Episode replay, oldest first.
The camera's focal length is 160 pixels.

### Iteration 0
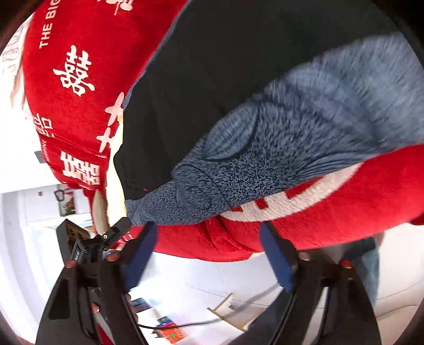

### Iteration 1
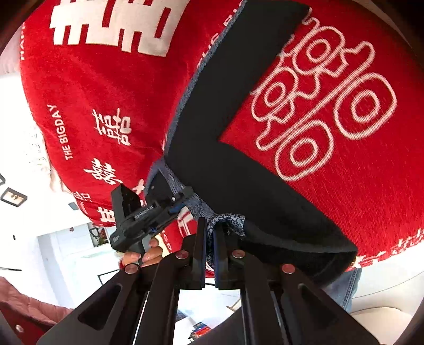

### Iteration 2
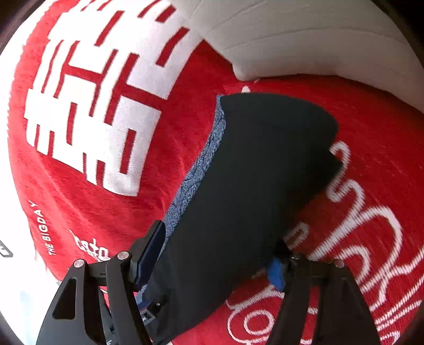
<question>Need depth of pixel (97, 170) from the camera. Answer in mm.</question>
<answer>239 mm</answer>
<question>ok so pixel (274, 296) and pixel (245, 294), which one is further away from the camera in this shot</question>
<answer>Pixel (245, 294)</answer>
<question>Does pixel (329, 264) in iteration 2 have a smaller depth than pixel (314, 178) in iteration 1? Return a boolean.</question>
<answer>True</answer>
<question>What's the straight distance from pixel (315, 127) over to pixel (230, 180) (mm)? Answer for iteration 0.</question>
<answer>68 mm</answer>
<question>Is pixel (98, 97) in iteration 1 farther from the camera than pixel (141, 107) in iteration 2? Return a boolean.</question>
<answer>True</answer>
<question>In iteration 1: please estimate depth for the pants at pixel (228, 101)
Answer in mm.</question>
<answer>225 mm</answer>
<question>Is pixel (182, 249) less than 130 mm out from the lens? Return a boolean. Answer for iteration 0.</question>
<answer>False</answer>
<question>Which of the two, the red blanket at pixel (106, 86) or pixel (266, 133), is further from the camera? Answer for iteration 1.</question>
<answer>The red blanket at pixel (106, 86)</answer>
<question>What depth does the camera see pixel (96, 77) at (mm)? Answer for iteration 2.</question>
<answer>170 mm</answer>
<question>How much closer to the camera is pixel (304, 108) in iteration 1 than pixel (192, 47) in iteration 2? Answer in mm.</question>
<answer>38 mm</answer>
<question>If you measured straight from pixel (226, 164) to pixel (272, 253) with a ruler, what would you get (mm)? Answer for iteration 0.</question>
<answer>66 mm</answer>
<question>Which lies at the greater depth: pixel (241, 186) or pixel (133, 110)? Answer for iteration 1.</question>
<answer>Pixel (133, 110)</answer>
